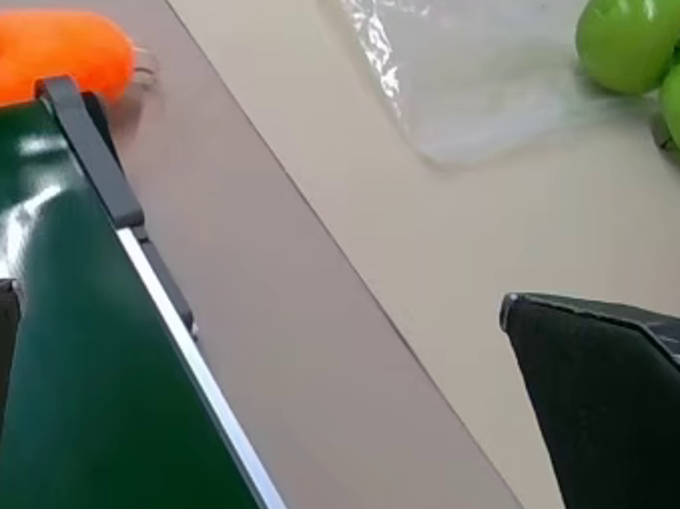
Depth reading at the belt located at column 103, row 391? I need it in m. Use a full sentence.
The camera sees the belt located at column 103, row 391 at a depth of 0.243 metres.
Depth reading at the point at column 474, row 63? I need it in m. Use a full sentence.
The camera sees the point at column 474, row 63 at a depth of 0.525 metres.
Depth reading at the point at column 253, row 5? I need it in m. Use a full sentence.
The camera sees the point at column 253, row 5 at a depth of 0.517 metres.
Depth reading at the point at column 340, row 203? I need it in m. Use a full sentence.
The camera sees the point at column 340, row 203 at a depth of 0.424 metres.
Depth reading at the point at column 538, row 237? I need it in m. Use a full sentence.
The camera sees the point at column 538, row 237 at a depth of 0.447 metres.
Depth reading at the point at column 131, row 327? I need it in m. Use a full sentence.
The camera sees the point at column 131, row 327 at a depth of 0.264 metres.
Does the point at column 580, row 65 or the point at column 313, row 405 sit farther from the camera? Use a full sentence.
Between the point at column 580, row 65 and the point at column 313, row 405, the greater distance from the camera belongs to the point at column 580, row 65.
